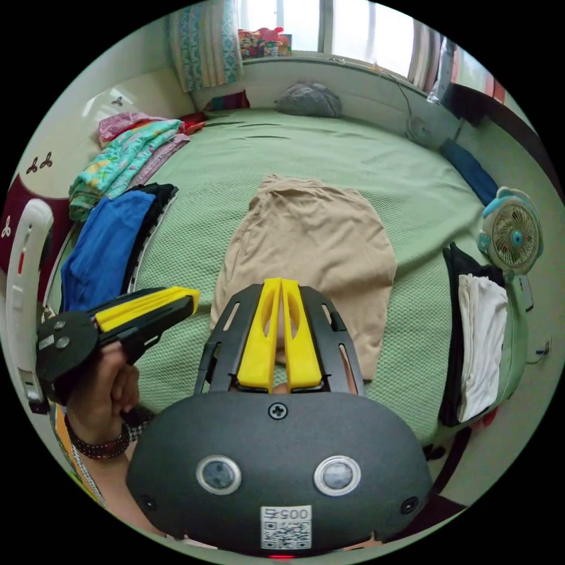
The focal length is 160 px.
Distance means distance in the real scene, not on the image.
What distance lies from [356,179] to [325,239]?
0.254 meters

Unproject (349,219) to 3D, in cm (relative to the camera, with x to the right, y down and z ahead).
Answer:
(12.3, -12.4, 27.9)

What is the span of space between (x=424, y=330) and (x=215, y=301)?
1.155 feet

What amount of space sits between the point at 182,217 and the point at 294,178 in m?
0.274

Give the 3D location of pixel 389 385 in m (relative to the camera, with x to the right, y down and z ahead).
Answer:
(0.160, 0.152, 0.192)

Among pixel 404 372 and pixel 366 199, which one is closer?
pixel 404 372

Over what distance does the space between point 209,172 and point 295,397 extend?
0.550 meters

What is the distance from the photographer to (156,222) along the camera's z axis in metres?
0.300

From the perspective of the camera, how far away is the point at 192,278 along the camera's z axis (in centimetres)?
25.5

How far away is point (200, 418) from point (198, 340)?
0.218m

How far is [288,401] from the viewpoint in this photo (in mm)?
47

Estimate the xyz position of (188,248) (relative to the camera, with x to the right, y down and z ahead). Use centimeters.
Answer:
(-18.3, -7.1, 27.6)

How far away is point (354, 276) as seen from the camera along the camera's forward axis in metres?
0.242

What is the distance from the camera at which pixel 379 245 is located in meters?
0.261

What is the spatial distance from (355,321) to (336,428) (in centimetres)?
21.4

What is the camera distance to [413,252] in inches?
9.89

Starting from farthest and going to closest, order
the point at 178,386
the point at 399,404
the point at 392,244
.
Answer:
the point at 392,244
the point at 178,386
the point at 399,404

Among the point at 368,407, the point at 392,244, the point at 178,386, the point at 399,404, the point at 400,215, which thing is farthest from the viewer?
the point at 400,215

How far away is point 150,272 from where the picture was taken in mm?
262

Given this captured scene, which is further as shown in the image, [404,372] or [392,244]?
[392,244]

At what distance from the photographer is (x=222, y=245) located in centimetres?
27.9

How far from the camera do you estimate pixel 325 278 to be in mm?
244

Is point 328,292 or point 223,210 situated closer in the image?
point 328,292
